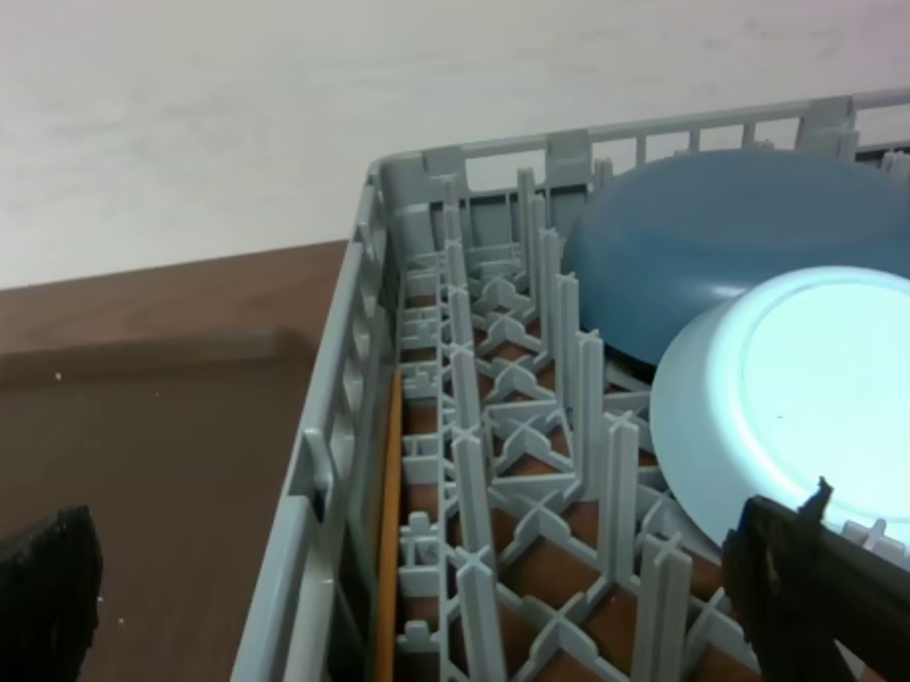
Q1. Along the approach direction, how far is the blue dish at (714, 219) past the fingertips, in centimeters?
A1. about 23.6 cm

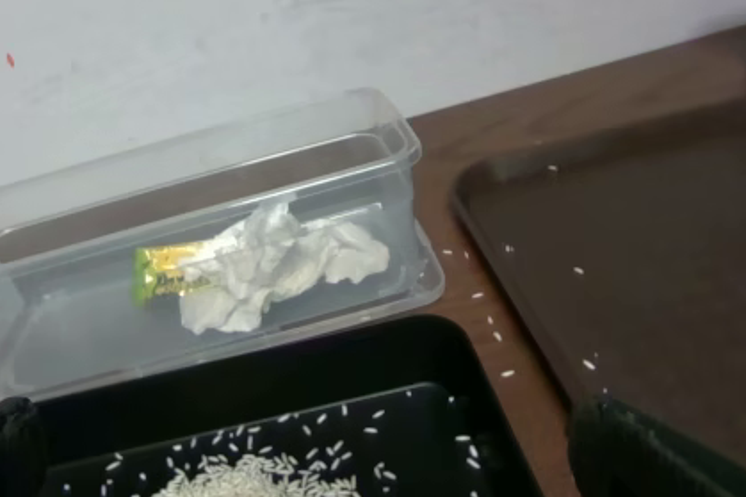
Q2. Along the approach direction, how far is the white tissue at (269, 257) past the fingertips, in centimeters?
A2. about 23.5 cm

